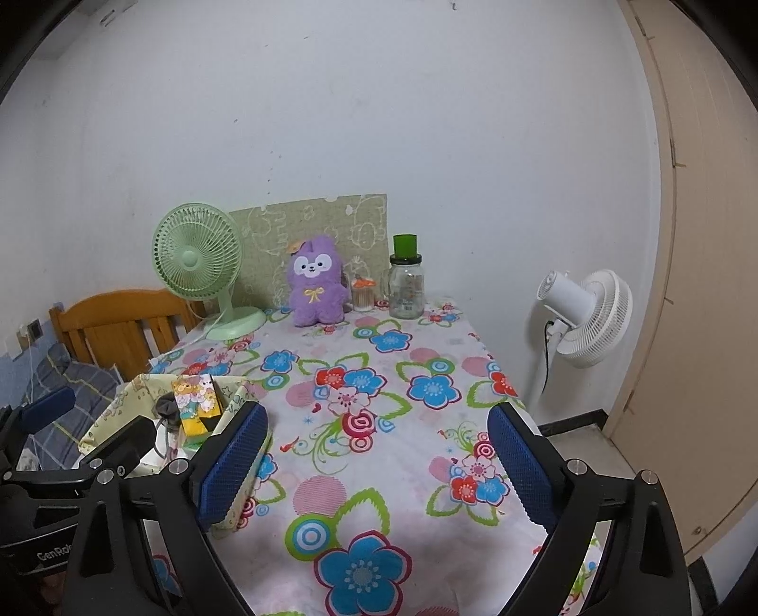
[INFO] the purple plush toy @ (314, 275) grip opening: 12 cm
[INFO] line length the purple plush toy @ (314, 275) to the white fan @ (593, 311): 72 cm
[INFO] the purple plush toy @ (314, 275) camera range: 66 cm
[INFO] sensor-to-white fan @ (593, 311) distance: 62 cm
